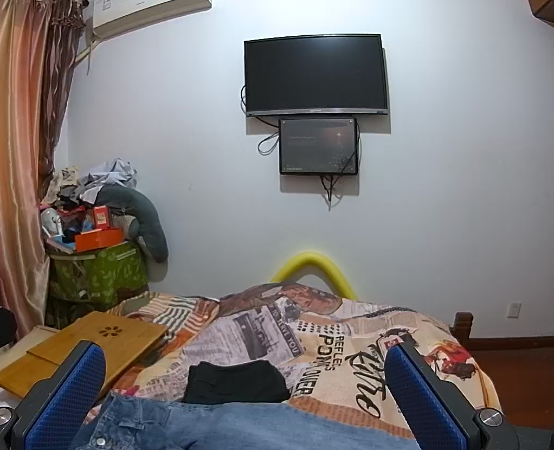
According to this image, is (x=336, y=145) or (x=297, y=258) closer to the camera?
(x=336, y=145)

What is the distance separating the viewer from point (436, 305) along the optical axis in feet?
5.587

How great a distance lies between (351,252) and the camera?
176.5 cm

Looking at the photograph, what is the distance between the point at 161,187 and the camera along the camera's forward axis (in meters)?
1.933

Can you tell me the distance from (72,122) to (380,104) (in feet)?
6.633

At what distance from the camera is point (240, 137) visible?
1797 millimetres

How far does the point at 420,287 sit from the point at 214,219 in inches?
48.17

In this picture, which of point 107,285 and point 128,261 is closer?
point 107,285

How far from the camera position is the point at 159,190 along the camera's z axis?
6.363 feet

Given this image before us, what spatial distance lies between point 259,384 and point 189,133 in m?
1.541

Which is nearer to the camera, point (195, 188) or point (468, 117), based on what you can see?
point (468, 117)

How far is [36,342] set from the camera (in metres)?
1.058

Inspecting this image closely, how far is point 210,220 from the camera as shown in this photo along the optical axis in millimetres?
1901

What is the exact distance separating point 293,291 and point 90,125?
1.848 meters

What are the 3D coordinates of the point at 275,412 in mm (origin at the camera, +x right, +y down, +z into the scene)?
(3, 321, 513)

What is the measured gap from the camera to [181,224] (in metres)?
1.941

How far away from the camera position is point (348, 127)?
1597mm

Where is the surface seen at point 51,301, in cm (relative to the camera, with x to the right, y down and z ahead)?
(-134.9, 44.1, 164.7)

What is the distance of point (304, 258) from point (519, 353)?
1.497 m

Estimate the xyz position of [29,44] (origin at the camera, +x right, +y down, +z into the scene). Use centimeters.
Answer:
(-154.9, -123.1, 149.8)

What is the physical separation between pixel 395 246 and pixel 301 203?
554mm
